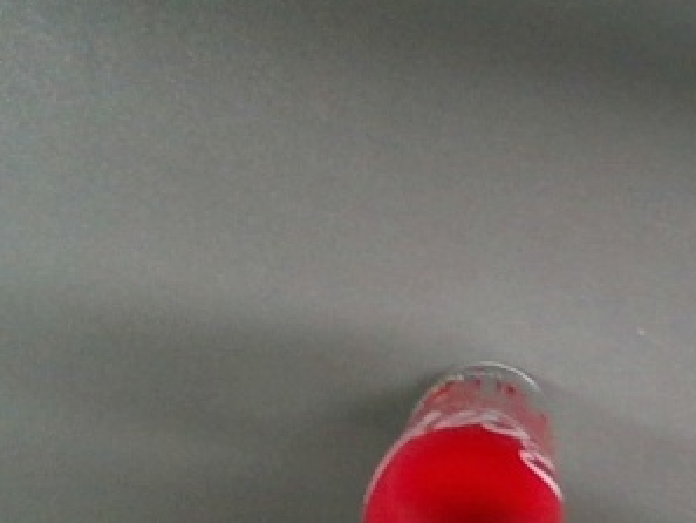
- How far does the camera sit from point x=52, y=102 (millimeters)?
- about 342 mm
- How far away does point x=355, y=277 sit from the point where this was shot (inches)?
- about 12.8 in
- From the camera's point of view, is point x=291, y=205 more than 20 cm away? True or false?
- true
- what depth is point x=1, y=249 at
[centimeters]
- about 34.7 cm
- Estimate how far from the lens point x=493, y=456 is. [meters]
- about 0.206 m
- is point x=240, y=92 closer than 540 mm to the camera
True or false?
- true
